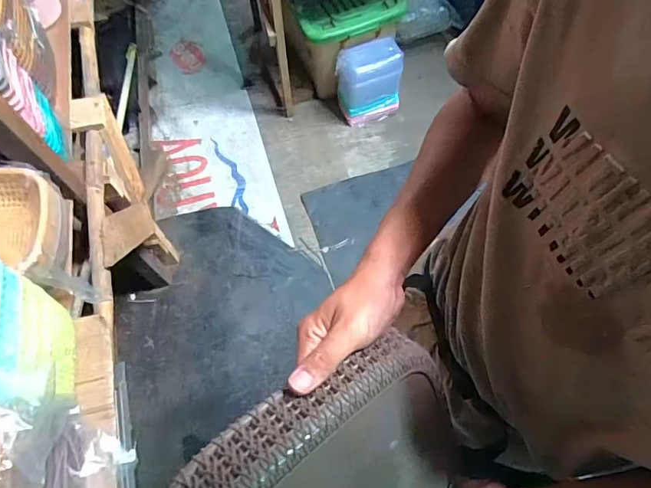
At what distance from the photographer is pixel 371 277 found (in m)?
0.36

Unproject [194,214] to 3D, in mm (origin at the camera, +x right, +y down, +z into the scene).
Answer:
(-482, -110, 1588)

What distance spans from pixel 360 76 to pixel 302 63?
0.943 feet

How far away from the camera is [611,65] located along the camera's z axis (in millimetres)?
229

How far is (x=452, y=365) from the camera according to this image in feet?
1.51

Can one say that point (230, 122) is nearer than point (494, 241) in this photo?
No

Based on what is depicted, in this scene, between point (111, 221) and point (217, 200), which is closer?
point (111, 221)

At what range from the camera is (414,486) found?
1.280 feet

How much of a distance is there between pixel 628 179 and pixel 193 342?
1364 millimetres

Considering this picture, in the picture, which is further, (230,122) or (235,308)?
(230,122)

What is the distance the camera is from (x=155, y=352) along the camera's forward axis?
1.39 m

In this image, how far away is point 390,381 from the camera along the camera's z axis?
33.1cm

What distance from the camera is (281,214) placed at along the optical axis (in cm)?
157.3

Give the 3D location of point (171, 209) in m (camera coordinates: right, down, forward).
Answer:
(-0.563, -0.126, 1.581)

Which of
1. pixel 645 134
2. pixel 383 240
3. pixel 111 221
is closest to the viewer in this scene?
pixel 645 134

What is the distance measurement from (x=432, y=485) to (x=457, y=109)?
37.1cm

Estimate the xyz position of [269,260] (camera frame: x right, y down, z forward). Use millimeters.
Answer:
(-195, 59, 1502)

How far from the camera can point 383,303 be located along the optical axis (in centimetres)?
35.1

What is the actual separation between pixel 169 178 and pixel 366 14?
3.062ft

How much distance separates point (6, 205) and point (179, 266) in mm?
691

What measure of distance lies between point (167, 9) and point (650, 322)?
2214 mm

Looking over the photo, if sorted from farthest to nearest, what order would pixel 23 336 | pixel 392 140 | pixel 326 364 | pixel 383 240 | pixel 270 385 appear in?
pixel 392 140, pixel 270 385, pixel 23 336, pixel 383 240, pixel 326 364

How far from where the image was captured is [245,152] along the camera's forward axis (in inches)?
65.99
